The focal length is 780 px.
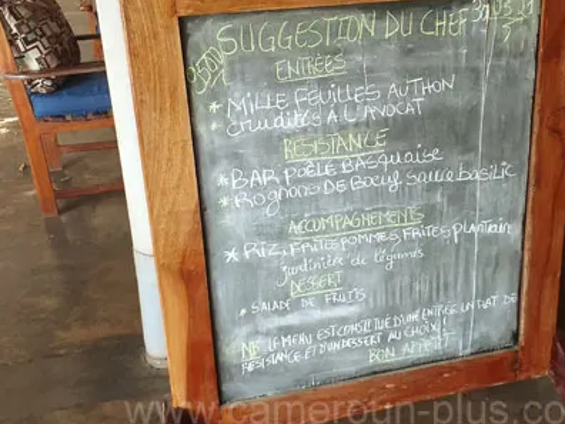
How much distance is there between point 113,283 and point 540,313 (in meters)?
1.70

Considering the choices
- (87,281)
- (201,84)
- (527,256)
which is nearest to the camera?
(201,84)

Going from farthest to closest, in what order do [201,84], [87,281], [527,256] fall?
1. [87,281]
2. [527,256]
3. [201,84]

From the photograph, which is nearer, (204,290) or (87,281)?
(204,290)

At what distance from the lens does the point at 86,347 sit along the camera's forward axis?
2672 millimetres

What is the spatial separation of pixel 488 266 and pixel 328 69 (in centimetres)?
67

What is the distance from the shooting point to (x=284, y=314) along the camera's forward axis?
1910mm

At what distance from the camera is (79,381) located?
2486 millimetres

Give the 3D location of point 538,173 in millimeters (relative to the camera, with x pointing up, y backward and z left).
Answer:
(94, -1864, -628)

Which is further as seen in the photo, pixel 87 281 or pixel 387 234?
pixel 87 281

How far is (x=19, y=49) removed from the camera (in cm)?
341

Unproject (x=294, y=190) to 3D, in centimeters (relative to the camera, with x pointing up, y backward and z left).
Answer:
(5, -179, -3)

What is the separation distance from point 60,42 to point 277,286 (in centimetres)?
214

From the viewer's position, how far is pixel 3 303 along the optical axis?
2.99m

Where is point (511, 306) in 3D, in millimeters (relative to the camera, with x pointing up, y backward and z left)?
(-249, -2018, -605)

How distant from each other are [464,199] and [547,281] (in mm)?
347

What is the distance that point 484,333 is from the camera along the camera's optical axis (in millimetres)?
2035

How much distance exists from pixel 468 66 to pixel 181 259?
78 cm

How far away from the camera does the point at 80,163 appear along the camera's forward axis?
4374 millimetres

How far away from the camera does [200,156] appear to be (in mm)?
1717

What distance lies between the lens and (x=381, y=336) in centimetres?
198

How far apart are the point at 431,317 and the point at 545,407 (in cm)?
51

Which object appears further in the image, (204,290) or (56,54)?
(56,54)
